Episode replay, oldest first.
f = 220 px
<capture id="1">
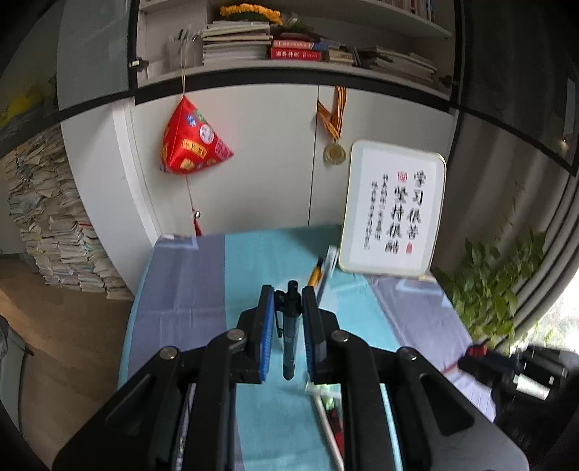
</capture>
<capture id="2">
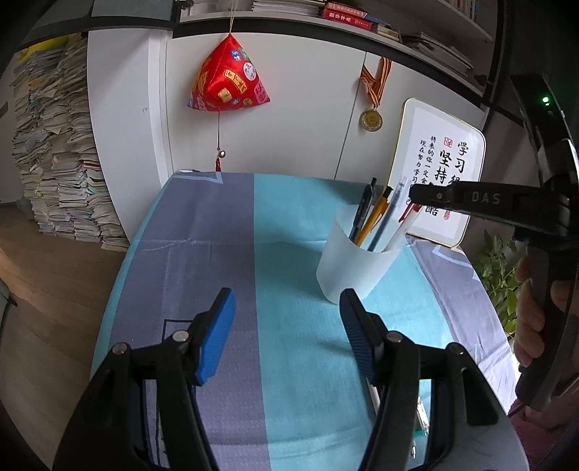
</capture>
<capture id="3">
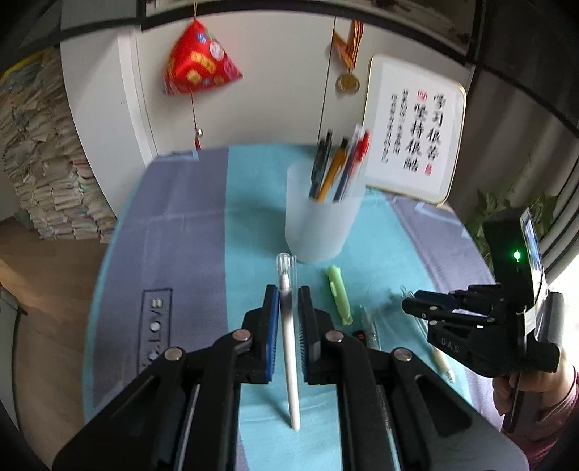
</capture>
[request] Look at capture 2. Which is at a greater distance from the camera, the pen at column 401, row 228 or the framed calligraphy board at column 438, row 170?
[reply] The framed calligraphy board
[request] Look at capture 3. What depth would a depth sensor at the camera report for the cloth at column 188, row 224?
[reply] 27.5 cm
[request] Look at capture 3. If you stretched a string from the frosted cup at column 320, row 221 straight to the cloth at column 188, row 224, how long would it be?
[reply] 18.1 cm
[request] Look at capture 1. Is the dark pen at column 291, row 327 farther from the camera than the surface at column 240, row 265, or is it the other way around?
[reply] The surface at column 240, row 265
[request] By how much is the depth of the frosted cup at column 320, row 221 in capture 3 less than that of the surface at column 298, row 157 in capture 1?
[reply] 40.4 cm
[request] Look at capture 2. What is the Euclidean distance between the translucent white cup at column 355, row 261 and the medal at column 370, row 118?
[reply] 52.1 cm
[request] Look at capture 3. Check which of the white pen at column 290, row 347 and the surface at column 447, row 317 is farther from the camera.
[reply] The surface at column 447, row 317
